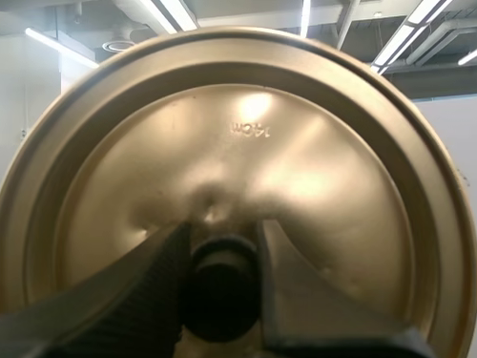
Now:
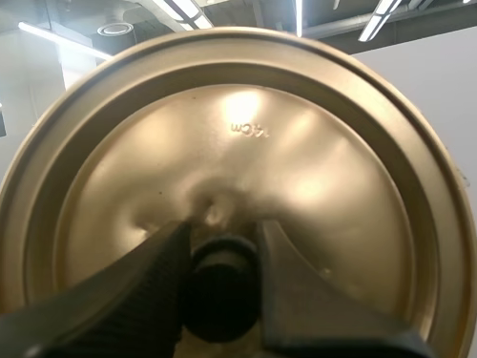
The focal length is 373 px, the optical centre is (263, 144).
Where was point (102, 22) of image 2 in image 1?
[108, 38]
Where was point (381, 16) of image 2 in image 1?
[379, 67]
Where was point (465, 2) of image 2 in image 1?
[459, 64]
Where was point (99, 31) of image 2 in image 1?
[104, 47]
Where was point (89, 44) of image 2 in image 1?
[91, 57]
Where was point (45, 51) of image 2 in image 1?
[47, 58]
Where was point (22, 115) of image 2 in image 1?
[13, 118]
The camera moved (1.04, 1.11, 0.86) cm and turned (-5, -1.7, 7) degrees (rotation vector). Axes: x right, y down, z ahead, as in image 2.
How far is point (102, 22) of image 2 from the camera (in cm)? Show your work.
Same point in image 1: (108, 38)
Lens distortion: small
Without the rotation = (108, 38) rotated by (5, 1.7, -7) degrees = (103, 23)
Parallax in x = 103 - 102 = 1 px, too small to triangulate
Estimated depth ≈ 364.3 cm
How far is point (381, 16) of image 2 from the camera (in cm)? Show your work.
Same point in image 1: (379, 67)
Lens distortion: small
Without the rotation = (379, 67) rotated by (5, 1.7, -7) degrees = (382, 17)
Parallax in x = 382 - 381 = 1 px, too small to triangulate
Estimated depth ≈ 420.7 cm
